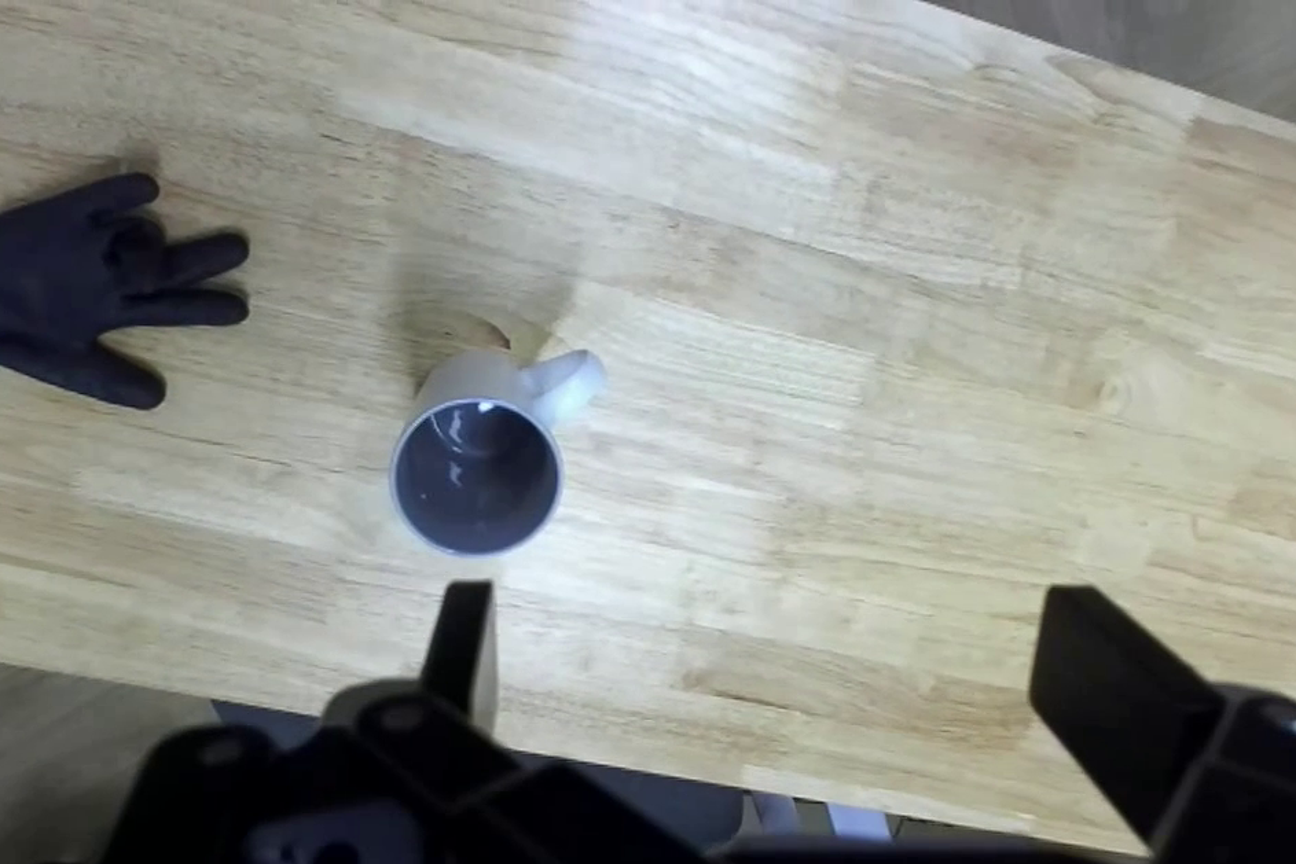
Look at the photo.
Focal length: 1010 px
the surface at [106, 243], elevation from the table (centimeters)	1.9
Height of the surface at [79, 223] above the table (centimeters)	1.9
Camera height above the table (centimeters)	58.8
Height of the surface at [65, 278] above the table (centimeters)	1.8
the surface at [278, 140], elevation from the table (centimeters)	0.0
